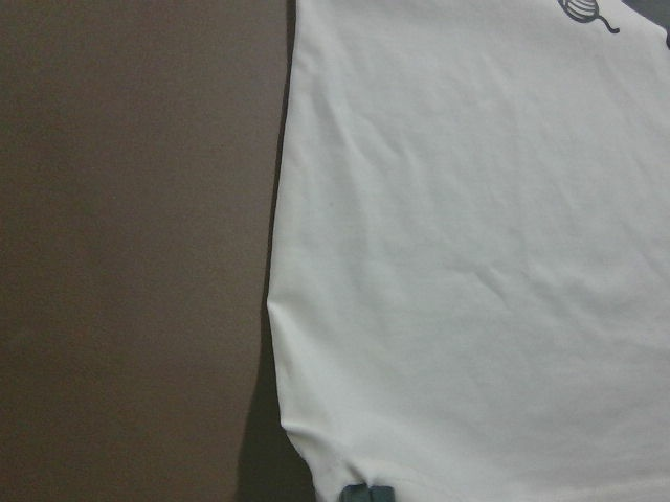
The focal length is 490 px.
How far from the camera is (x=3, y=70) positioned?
0.575 ft

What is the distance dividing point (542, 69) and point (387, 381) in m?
0.183

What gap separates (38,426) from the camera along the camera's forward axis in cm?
16.3

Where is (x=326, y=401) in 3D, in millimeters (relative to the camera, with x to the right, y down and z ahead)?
(-4, 56, 186)

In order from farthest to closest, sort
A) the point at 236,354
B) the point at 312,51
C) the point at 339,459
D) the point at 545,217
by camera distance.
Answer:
1. the point at 545,217
2. the point at 312,51
3. the point at 236,354
4. the point at 339,459

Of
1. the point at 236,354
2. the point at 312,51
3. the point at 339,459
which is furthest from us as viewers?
the point at 312,51

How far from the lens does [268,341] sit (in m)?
0.192

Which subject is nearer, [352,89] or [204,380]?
[204,380]

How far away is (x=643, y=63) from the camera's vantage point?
11.21 inches

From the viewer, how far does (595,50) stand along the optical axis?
0.895ft

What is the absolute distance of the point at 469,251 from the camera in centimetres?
22.7

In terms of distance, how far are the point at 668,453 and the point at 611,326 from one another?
71 mm

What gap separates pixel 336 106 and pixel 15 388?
163 millimetres

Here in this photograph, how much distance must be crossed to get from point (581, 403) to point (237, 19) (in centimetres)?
23.7

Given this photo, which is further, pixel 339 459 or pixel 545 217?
pixel 545 217

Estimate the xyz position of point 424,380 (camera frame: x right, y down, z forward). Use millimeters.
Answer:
(38, 55, 210)

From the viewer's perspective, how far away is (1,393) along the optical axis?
0.161 metres

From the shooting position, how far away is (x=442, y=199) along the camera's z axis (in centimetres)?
22.7

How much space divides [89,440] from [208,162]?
0.362ft

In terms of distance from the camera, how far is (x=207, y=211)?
19.2 centimetres

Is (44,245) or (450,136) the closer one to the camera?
(44,245)

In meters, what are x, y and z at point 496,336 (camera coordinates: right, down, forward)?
(0.075, 0.038, 0.226)
